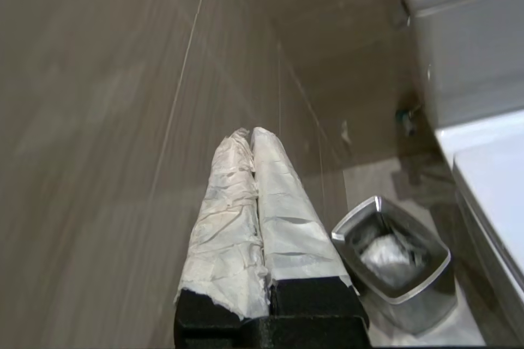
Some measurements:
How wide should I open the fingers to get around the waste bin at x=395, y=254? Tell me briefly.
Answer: 186 mm wide.
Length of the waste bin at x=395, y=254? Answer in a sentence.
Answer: I'd put the waste bin at x=395, y=254 at 329 mm.
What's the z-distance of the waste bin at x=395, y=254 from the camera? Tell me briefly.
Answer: Estimated at 871 mm.
